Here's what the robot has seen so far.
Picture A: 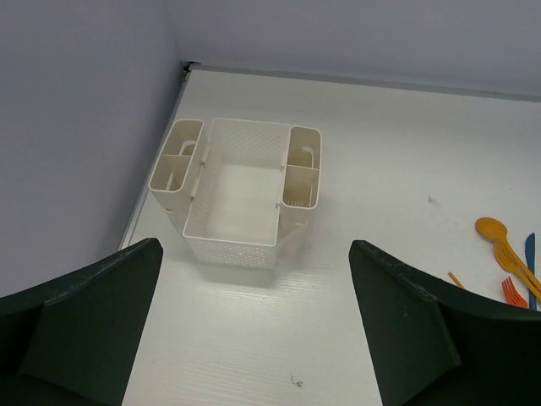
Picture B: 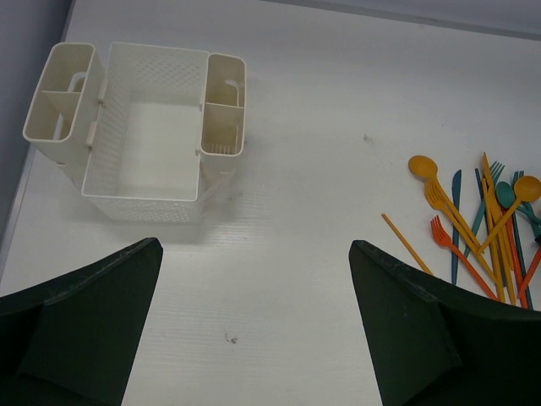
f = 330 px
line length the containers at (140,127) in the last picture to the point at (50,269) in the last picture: 221 mm
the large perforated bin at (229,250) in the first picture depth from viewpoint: 438 mm
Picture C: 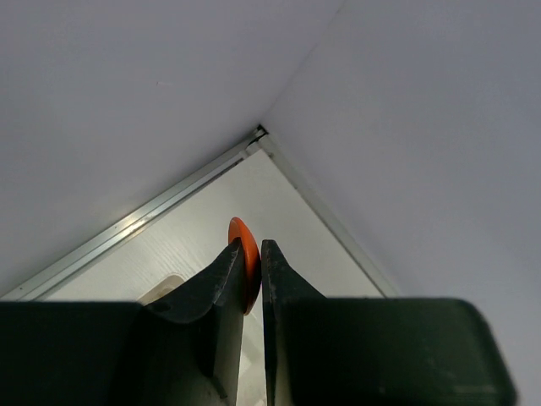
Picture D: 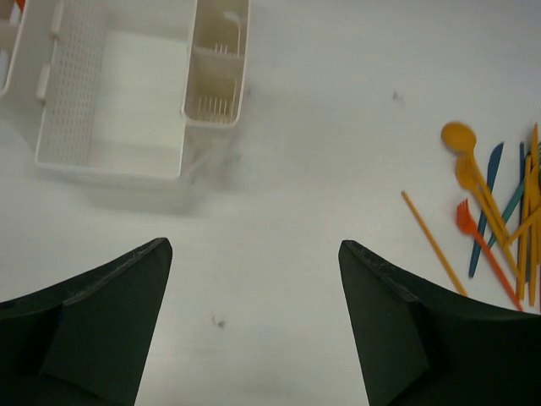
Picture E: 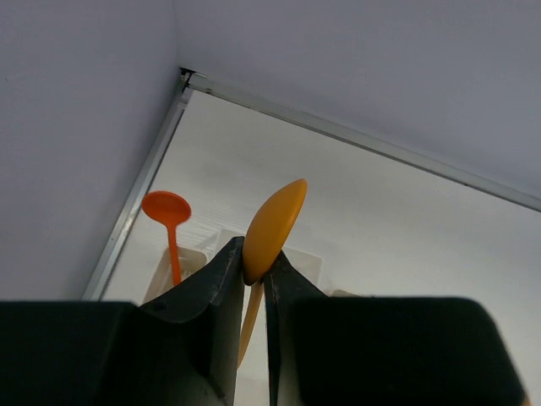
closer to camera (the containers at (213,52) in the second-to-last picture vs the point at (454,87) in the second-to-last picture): the containers at (213,52) in the second-to-last picture
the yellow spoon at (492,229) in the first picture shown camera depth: 511 mm
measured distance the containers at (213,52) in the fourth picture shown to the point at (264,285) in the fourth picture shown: 247 mm
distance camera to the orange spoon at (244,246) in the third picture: 127 mm
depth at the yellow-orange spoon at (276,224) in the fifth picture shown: 116 mm
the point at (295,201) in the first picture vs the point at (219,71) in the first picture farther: the point at (219,71) in the first picture
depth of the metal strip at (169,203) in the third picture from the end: 483 mm
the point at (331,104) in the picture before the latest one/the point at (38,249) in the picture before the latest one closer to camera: the point at (38,249) in the picture before the latest one
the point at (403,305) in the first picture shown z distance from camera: 92 mm
